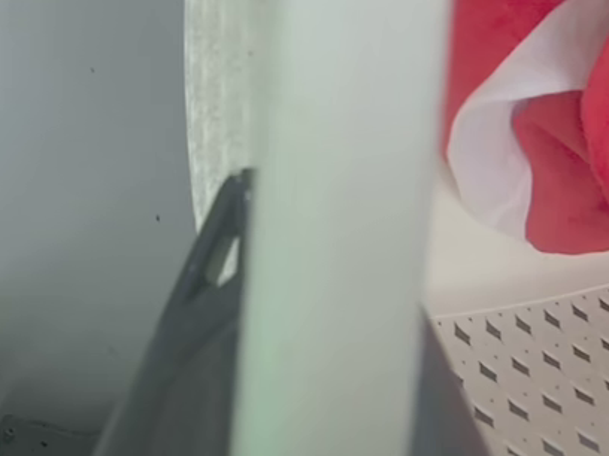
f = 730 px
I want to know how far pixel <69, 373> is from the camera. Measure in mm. 502mm.
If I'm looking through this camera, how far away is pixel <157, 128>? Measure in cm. It's about 46.4cm away.
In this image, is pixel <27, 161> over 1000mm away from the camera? no
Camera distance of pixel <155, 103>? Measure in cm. Pixel <155, 103> sits about 45.8cm away.
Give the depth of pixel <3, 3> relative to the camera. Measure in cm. Close to 40.3cm.
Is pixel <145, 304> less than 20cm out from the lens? no
